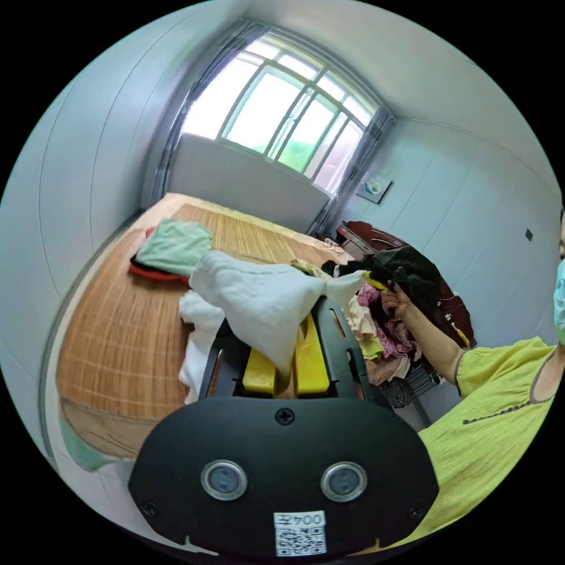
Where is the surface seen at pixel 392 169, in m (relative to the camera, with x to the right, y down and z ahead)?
(1.686, -1.859, 1.878)

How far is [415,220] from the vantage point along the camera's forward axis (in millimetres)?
1686

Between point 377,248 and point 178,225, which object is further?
point 377,248

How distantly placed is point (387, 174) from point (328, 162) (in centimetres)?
99.8

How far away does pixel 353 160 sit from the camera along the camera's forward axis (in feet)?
7.124

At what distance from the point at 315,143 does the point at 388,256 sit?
225.6cm

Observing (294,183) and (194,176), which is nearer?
(194,176)

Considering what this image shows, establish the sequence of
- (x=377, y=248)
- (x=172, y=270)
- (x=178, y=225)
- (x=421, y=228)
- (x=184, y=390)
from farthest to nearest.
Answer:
(x=377, y=248)
(x=421, y=228)
(x=178, y=225)
(x=172, y=270)
(x=184, y=390)

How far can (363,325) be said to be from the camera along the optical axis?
84.6 centimetres

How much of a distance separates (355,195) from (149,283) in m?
3.091

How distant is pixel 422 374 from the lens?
1196mm

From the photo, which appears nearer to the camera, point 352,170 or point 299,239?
point 299,239

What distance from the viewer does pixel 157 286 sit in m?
0.498

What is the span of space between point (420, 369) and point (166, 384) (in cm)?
194.6

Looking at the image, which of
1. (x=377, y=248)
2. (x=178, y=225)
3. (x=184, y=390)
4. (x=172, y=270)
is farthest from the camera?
(x=377, y=248)

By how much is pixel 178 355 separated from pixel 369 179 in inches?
127.64

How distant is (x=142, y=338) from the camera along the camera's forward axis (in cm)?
34.9

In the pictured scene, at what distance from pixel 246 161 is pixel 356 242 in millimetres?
1952

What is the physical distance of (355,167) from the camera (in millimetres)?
2244

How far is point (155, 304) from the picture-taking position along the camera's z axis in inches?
17.62

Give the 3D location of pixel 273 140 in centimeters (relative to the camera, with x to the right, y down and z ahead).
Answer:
(-16.7, -208.3, 178.7)

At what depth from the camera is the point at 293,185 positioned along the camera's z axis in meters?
2.308

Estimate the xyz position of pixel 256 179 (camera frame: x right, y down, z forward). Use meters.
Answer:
(-0.415, -1.567, 2.070)
